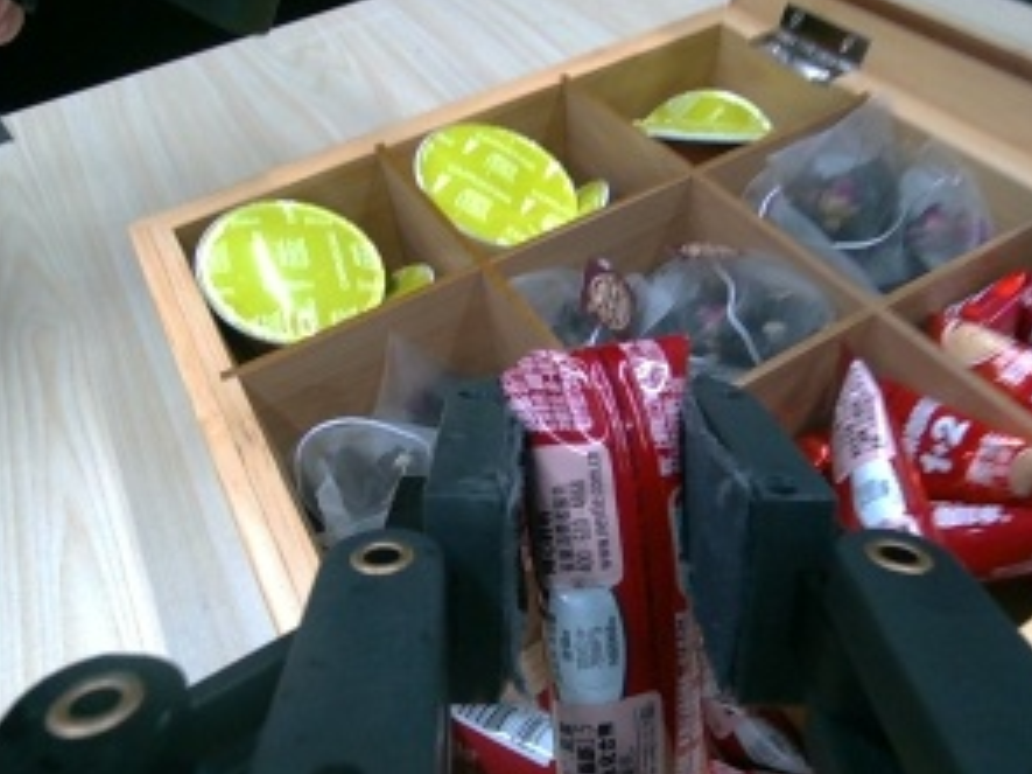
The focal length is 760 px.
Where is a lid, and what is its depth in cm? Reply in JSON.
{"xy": [288, 267], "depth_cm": 21.9}
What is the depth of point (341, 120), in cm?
39.9
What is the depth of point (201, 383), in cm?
18.1
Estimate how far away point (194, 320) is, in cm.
19.6
